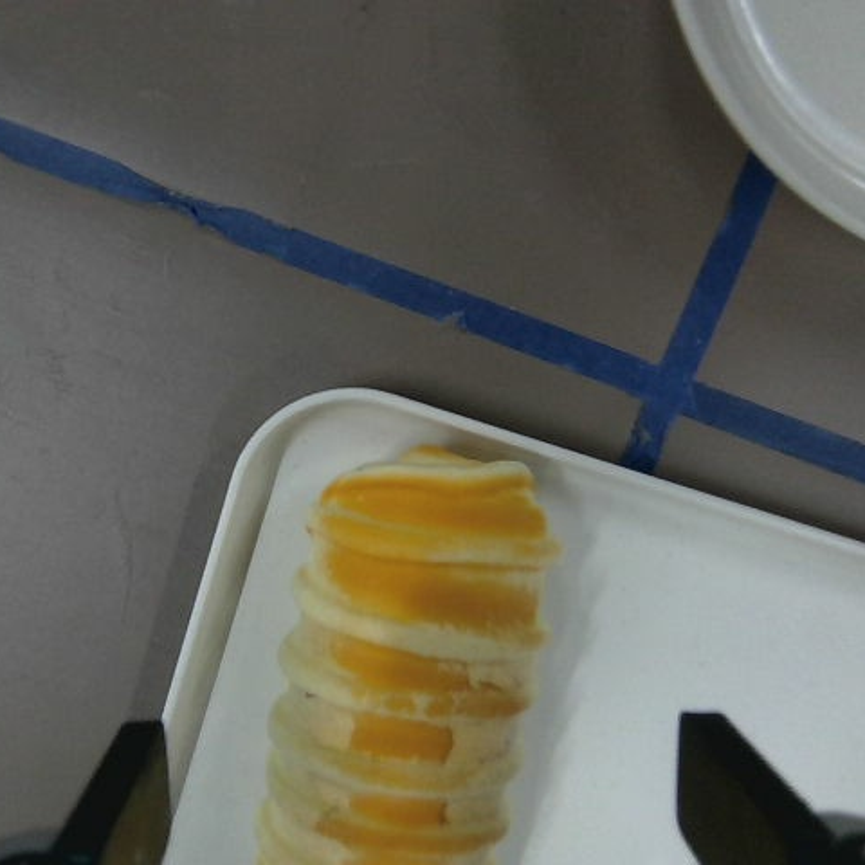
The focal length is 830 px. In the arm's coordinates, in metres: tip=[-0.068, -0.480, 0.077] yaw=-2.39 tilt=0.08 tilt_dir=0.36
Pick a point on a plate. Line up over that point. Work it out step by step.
Plate: pixel (694, 599)
Spot straight below the gripper: (418, 666)
Error right in the picture ~ 0.078 m
Error up in the picture ~ 0.005 m
Picture right, in the arm's axes = (cos(yaw), sin(yaw)) = (cos(-2.39), sin(-2.39)) = (-0.731, -0.683)
Picture up, in the arm's axes = (-sin(yaw), cos(yaw)) = (0.683, -0.731)
Move = error right * picture right + error up * picture up = 0.078 * (-0.731, -0.683) + 0.005 * (0.683, -0.731) = (-0.054, -0.057) m
New position = tip + move = (-0.068, -0.480) + (-0.054, -0.057) = (-0.122, -0.537) m
Length of the move = sqrt((-0.054)**2 + (-0.057)**2) = 0.079 m
Lined up before moving (within 0.02 m)? 0.079 >= 0.02, so no
